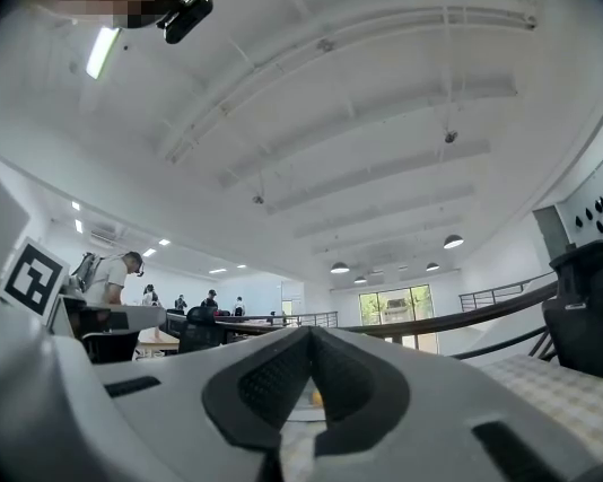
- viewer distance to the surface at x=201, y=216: 3.07 m.
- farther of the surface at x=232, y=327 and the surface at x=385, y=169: The surface at x=385, y=169.
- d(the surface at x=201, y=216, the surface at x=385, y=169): 3.85 m.
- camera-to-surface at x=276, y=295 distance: 6.08 m.
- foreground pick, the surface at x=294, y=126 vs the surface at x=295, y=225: The surface at x=294, y=126.
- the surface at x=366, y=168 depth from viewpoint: 3.22 m.
